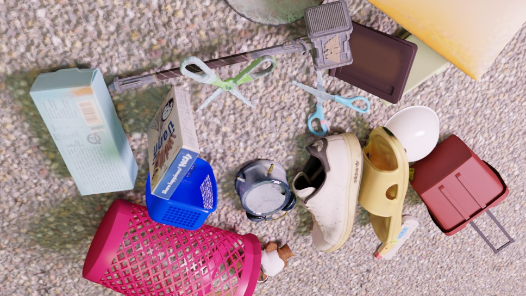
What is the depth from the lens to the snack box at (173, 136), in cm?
65.5
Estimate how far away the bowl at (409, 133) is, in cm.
84.8
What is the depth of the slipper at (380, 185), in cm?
86.1
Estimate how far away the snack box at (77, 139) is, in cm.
66.7
